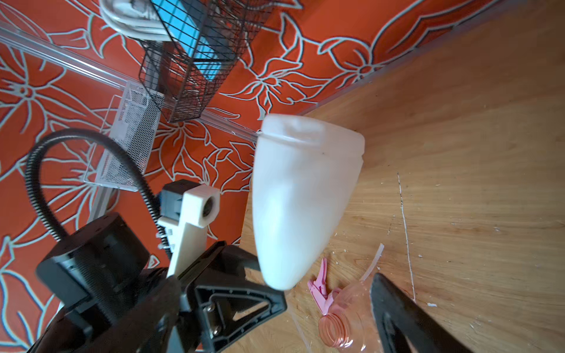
If the camera may only move in a straight line, which of the all-pink spray nozzle @ (320, 284) or the cream-white spray bottle @ (302, 199) is the shorter trip to bump?
1: the cream-white spray bottle 2: the all-pink spray nozzle
-> 1
Pulled directly away from the camera, would the all-pink spray nozzle @ (320, 284) lead the way ahead of the orange spray bottle @ (345, 323)?
1: no 2: yes
-> 2
Measuring distance in pixels from the image's bottom edge, which of the cream-white spray bottle @ (302, 199) or the orange spray bottle @ (345, 323) is farther?
1: the cream-white spray bottle 2: the orange spray bottle
-> 1
